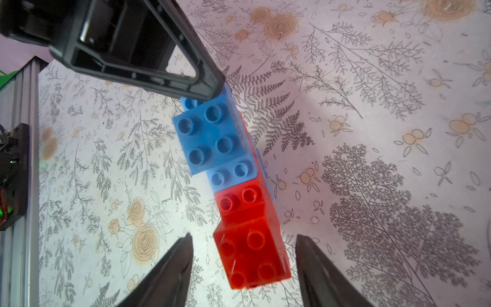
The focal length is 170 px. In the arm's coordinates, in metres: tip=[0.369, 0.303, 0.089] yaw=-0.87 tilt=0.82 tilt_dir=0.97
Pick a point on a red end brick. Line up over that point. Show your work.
Red end brick: at (249, 255)
Spot straight below the gripper: (251, 250)
Gap right in the picture ≈ 0.001 m
Gap up in the picture ≈ -0.001 m
Picture right, in the arm's axes = (cos(yaw), sin(yaw)) = (cos(-0.87), sin(-0.87)) = (0.645, -0.764)
Picture up, in the arm's axes = (-sin(yaw), cos(yaw)) = (0.764, 0.645)
Move = gap right * picture right + gap up * picture up = 0.001 * (0.645, -0.764) + (-0.001) * (0.764, 0.645) = (0.000, -0.001) m
Goal = tip + move = (0.369, 0.303) + (0.000, -0.001) = (0.369, 0.302) m
Length of the move = sqrt(0.000^2 + (-0.001)^2) = 0.001 m
Lined up before moving (within 0.02 m)? 0.001 < 0.02, so yes
